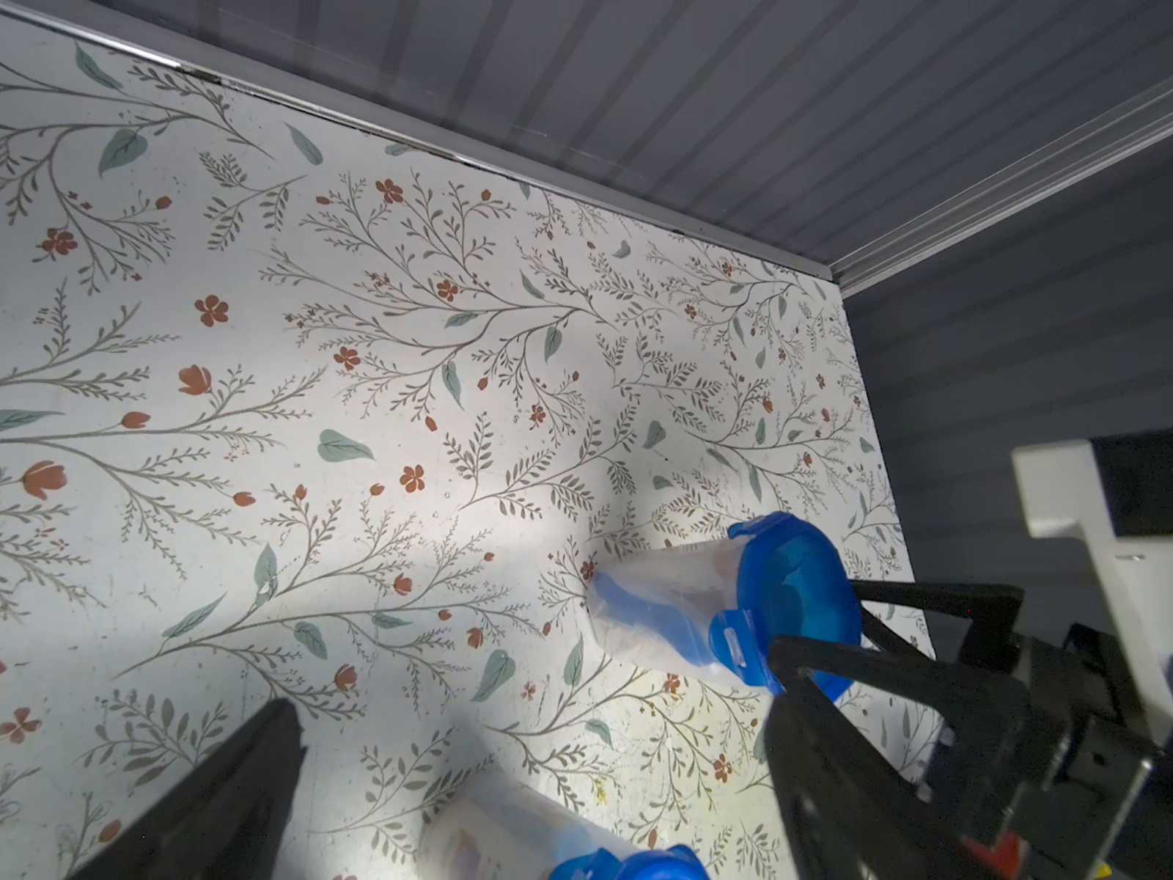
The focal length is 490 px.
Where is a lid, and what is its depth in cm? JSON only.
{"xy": [794, 584], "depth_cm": 23.7}
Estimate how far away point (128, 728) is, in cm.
21.8
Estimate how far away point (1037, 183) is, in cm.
52.9
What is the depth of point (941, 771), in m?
0.146
